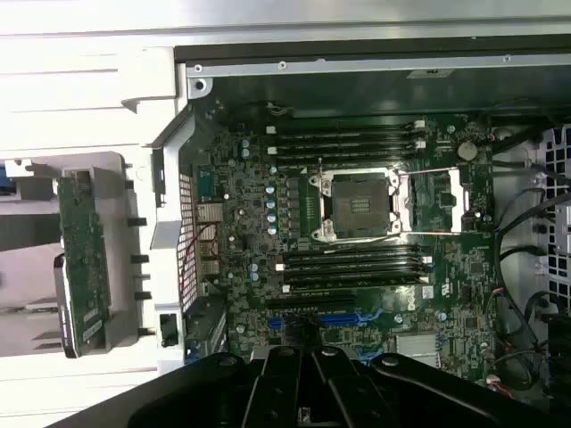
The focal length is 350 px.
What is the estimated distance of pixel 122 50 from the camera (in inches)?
14.54

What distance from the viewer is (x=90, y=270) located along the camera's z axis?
1.061 feet

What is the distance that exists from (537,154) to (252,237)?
32.4 cm

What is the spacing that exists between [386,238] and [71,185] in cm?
30.0

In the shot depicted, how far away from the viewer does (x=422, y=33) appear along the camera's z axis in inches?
14.71

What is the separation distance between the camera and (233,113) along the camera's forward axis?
315 mm

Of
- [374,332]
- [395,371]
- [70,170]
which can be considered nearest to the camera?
[395,371]

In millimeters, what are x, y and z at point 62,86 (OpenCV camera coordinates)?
(-235, -140, 368)

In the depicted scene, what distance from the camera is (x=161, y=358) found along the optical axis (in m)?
0.210

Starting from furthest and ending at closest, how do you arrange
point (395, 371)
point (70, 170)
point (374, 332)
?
point (374, 332)
point (70, 170)
point (395, 371)

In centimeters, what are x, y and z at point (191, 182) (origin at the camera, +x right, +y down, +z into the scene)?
(-8.5, -3.3, 32.1)

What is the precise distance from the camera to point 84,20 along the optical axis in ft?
1.206

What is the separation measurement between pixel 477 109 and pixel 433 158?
65mm

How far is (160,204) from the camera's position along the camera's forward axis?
0.730 feet

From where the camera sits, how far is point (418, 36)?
373 mm

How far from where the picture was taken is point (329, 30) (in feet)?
1.228

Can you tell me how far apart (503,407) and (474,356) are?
0.346 m

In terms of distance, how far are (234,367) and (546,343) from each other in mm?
365

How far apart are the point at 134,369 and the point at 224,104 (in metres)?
0.296

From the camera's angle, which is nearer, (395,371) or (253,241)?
(395,371)

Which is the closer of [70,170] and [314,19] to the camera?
[70,170]

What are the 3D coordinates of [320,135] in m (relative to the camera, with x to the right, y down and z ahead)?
(0.036, -0.083, 0.356)

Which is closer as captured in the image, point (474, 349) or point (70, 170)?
point (70, 170)
